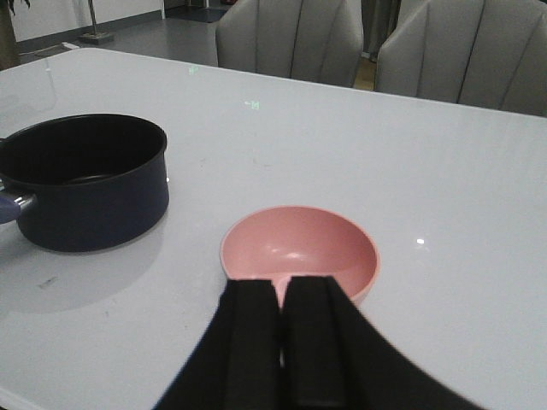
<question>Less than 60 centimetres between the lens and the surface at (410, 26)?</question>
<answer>No.</answer>
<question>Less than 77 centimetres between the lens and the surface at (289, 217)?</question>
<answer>Yes.</answer>
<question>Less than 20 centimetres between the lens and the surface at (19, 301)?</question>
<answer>No.</answer>
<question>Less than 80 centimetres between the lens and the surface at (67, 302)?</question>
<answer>Yes.</answer>
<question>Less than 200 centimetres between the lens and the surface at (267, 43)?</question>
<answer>Yes.</answer>
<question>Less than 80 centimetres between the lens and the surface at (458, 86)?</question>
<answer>No.</answer>
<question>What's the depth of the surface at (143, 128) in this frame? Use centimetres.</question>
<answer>Around 50.7 centimetres.</answer>
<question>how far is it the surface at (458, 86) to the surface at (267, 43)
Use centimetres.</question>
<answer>Around 60.8 centimetres.</answer>
